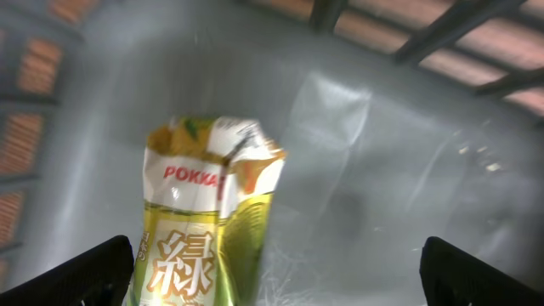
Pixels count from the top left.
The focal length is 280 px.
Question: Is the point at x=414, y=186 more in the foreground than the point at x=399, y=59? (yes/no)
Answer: No

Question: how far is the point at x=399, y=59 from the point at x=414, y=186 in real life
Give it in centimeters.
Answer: 6.0

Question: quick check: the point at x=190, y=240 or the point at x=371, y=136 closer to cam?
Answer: point at x=190, y=240

